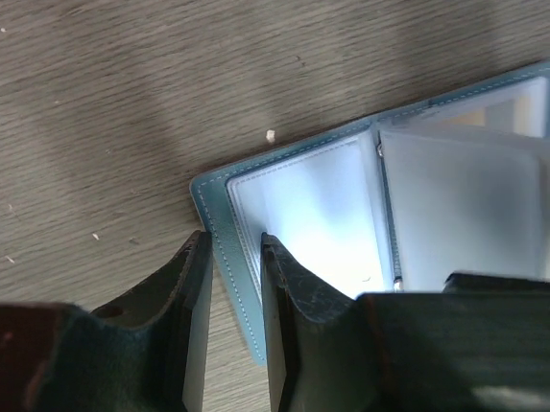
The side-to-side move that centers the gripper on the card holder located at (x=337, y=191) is 0.042m to the right.
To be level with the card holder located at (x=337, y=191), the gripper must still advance 0.019m.
